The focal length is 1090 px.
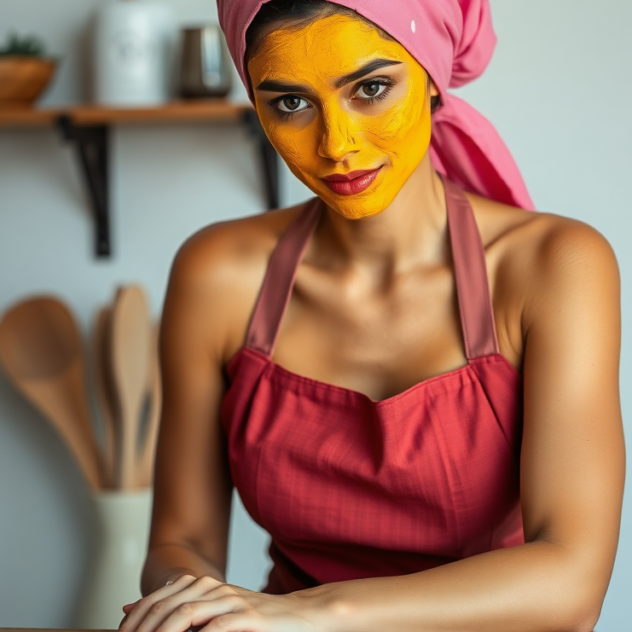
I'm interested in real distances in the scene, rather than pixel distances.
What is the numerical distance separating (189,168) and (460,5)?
1.02 m

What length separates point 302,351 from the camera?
4.06 feet

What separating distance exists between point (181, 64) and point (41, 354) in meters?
0.63

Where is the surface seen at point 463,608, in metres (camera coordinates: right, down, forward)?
(0.12, 0.25, 0.92)

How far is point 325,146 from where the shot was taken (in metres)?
1.06

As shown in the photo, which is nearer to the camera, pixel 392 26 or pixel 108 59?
pixel 392 26

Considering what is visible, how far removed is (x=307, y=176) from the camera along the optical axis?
3.63 ft

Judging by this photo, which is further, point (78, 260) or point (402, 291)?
point (78, 260)

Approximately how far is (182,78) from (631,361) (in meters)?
0.98

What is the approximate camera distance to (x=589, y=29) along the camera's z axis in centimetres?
196

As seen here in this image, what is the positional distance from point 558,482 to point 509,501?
0.15m

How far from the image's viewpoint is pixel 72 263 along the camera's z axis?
7.24 feet

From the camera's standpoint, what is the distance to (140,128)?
2164 millimetres

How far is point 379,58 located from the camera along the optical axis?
1.06m

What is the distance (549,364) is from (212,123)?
3.93 feet

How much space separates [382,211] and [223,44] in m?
0.89

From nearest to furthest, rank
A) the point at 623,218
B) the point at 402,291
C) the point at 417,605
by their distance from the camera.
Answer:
the point at 417,605
the point at 402,291
the point at 623,218

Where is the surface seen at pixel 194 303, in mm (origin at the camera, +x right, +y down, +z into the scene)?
(-142, -15, 1278)

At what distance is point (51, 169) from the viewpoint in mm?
2204

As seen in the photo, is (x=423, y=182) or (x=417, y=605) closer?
(x=417, y=605)

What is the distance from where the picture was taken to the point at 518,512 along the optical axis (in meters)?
1.24

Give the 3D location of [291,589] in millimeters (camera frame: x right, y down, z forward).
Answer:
(-28, 313, 1262)

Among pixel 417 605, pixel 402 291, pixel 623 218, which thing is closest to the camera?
pixel 417 605
